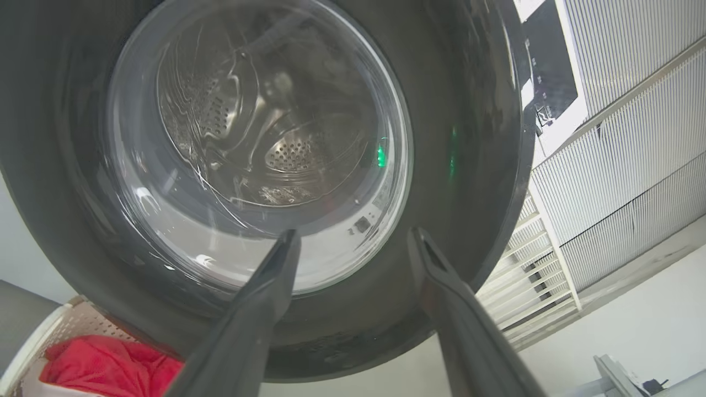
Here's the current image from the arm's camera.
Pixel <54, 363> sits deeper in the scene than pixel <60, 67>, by 9.0 cm.
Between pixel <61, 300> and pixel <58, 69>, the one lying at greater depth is pixel <61, 300>.
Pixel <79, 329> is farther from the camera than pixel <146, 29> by 11.0 cm.
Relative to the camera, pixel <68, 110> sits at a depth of 22.4 cm.
